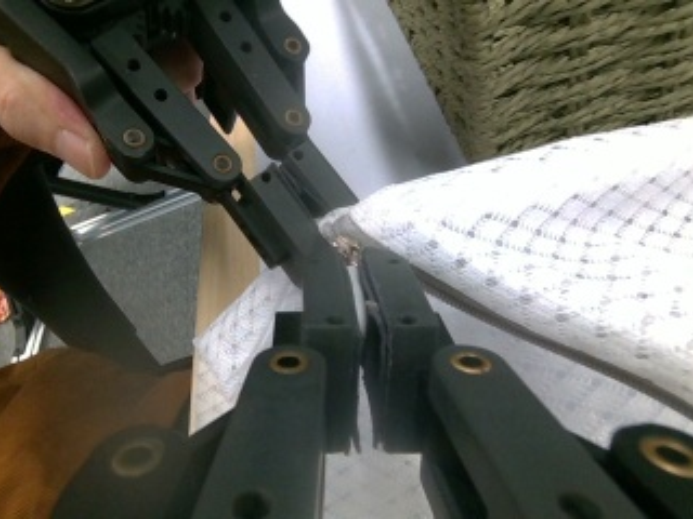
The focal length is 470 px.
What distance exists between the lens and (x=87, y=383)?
12.89 inches

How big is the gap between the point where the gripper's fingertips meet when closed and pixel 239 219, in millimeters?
38

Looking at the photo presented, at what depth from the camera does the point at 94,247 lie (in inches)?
51.70

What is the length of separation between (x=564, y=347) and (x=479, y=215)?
31 millimetres

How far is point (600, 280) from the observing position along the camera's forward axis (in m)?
0.098

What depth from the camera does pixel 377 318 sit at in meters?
0.079

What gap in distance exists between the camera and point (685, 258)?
0.343ft

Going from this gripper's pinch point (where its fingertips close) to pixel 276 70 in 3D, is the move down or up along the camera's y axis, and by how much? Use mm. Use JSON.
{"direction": "up", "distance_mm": 61}

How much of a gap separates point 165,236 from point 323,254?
4.076 ft

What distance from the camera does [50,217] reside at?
1.018ft

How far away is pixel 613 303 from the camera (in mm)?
95

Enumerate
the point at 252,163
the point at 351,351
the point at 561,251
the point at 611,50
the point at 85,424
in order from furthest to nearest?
the point at 85,424 > the point at 252,163 > the point at 611,50 > the point at 561,251 > the point at 351,351

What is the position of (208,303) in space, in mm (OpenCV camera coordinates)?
(-65, 21, 218)

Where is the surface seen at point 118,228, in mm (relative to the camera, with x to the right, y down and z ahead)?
(-672, -92, 1330)

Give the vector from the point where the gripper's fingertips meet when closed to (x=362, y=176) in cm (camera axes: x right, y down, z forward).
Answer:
(0.7, -4.4, 10.1)

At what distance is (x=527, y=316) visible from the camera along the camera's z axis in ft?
0.310

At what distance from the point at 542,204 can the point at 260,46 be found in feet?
0.293

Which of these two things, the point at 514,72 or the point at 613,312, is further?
the point at 514,72

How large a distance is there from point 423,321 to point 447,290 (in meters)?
0.028

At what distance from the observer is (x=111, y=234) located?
1322mm

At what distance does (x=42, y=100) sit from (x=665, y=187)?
0.155m

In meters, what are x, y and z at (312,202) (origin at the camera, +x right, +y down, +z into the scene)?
(-0.010, -0.017, 0.139)

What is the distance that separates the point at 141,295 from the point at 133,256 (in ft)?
0.493

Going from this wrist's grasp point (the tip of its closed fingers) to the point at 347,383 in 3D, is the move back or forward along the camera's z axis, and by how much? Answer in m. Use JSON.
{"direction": "back", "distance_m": 0.037}

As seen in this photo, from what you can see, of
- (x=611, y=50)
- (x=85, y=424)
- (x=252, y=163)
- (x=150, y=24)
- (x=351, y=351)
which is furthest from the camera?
(x=85, y=424)

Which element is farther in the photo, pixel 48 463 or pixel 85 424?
pixel 85 424

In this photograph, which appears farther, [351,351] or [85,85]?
[85,85]
